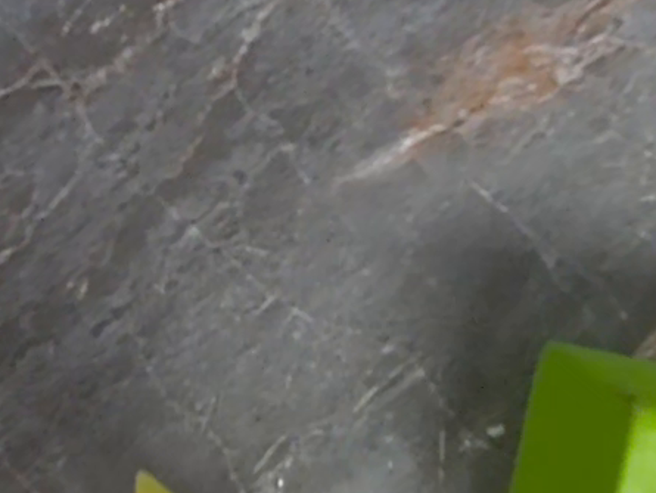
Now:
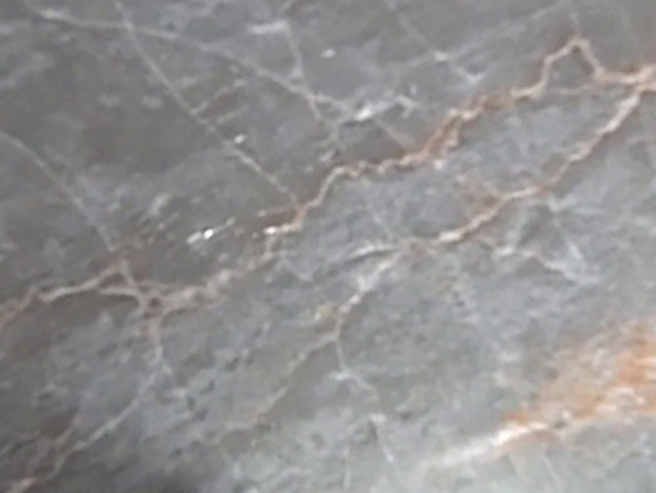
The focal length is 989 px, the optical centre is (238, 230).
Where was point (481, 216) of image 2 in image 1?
out of view
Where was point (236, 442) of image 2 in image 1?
[169, 189]
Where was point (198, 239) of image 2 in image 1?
[99, 28]
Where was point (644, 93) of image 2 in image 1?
out of view
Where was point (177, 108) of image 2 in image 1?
out of view
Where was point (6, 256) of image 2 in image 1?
out of view
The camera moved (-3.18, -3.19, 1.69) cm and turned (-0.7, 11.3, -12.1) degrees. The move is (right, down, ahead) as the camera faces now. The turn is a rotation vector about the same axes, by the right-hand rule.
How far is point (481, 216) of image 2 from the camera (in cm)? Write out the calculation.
Same point in image 1: out of view, so can't triangulate
Estimated depth ≈ 10.8 cm
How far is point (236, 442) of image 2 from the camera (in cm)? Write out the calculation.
Same point in image 1: (169, 189)
Lens distortion: small, but non-square pixels can throw off triangulation
Estimated depth ≈ 10.5 cm
